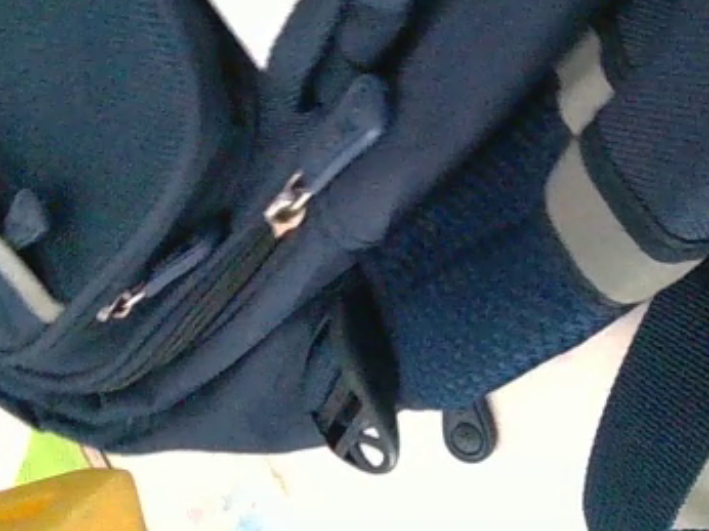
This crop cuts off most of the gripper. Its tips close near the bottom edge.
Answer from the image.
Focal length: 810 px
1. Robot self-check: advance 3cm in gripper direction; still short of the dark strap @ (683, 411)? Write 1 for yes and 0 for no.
1
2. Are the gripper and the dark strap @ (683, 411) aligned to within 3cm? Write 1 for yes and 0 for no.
0
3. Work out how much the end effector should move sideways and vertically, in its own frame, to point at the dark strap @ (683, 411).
4.0cm right; 2.3cm down
